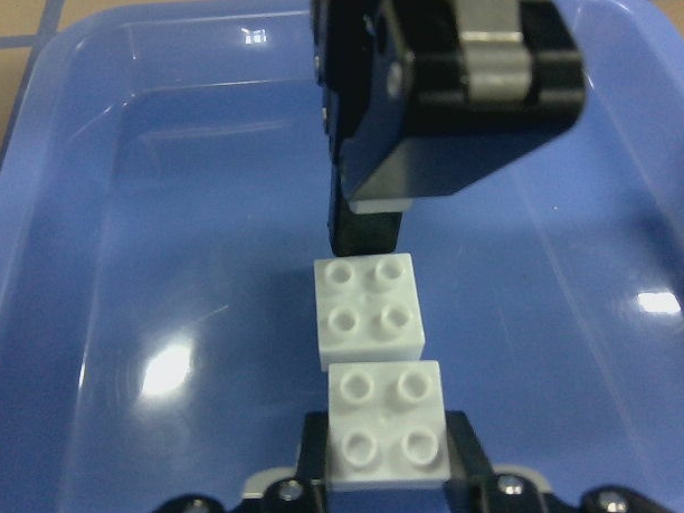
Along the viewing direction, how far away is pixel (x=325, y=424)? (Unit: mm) 150 mm.
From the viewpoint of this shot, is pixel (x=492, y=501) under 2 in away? No.
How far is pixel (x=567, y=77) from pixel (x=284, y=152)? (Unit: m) They're about 0.16 m apart.
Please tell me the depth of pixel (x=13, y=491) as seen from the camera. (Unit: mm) Looks like 142 mm.
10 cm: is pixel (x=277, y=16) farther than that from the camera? Yes.
